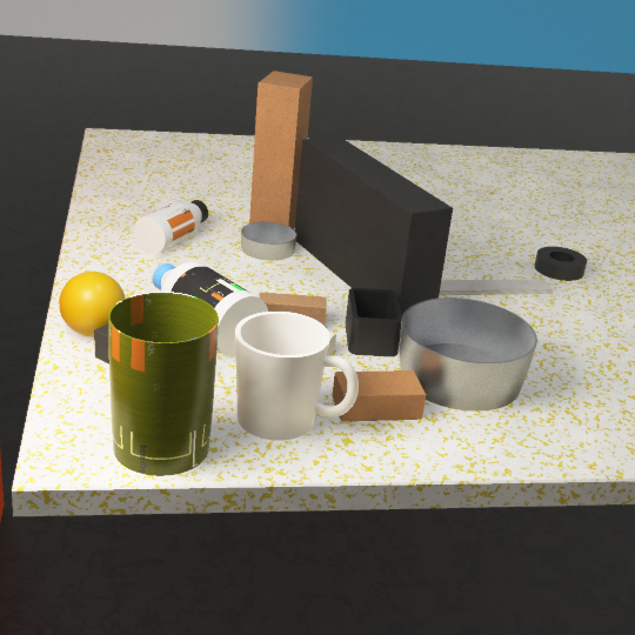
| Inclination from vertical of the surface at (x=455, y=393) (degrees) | 7 |
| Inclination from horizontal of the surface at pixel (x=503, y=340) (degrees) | 83 |
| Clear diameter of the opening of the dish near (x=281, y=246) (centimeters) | 6.8 |
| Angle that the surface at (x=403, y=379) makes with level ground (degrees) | 0 |
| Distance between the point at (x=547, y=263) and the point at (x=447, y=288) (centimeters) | 15.4 |
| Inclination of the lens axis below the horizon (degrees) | 28 |
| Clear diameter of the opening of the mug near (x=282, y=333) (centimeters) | 7.6 |
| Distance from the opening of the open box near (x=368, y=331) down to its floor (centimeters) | 3.7 |
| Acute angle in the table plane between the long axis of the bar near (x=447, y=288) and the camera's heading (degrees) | 76 |
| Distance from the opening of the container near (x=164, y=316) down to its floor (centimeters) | 12.5 |
